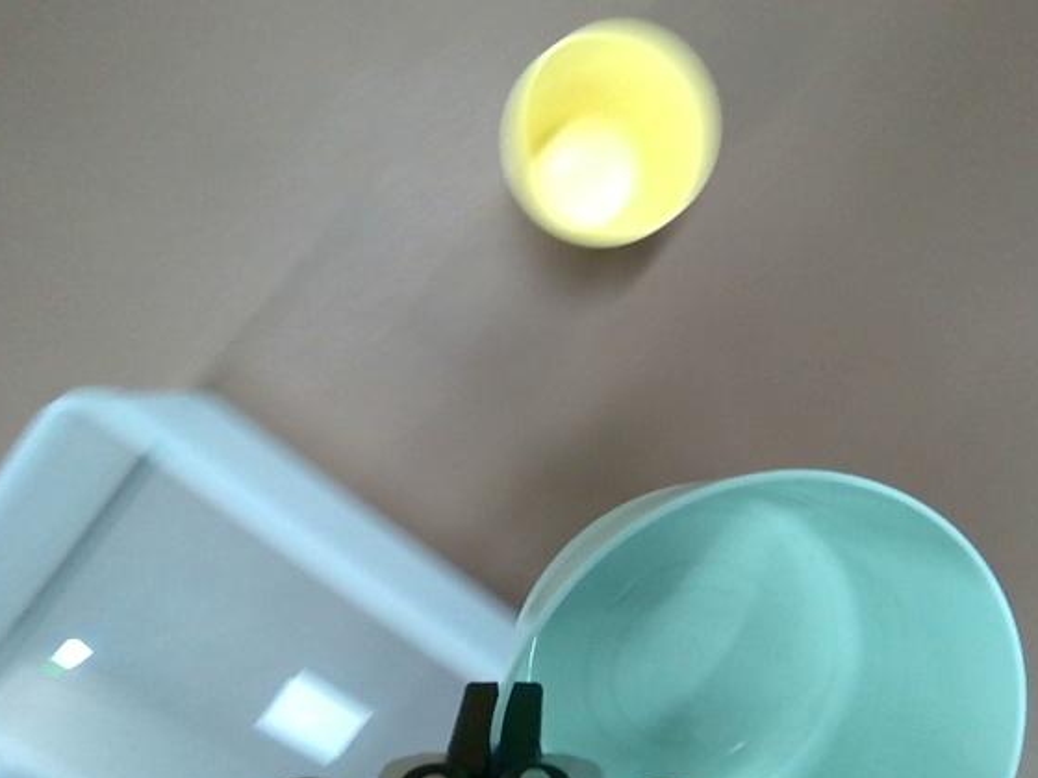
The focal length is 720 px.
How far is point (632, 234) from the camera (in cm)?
32.5
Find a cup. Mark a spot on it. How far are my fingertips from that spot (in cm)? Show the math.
Where the fingertips would meet: pixel (501, 724), depth ~ 16.4 cm
Cup: pixel (608, 128), depth ~ 33.2 cm
Ahead = object depth - fingertip depth = 33.2 - 16.4 = 16.8 cm
Right of the fingertips ~ 3.9 cm
Down from the fingertips ~ -21.3 cm
Total distance = sqrt(ahead**2 + right**2 + down**2) = sqrt(16.8**2 + 3.9**2 + (-21.3)**2) = 27.4 cm
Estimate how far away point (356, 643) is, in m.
0.378
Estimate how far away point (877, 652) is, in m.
0.200
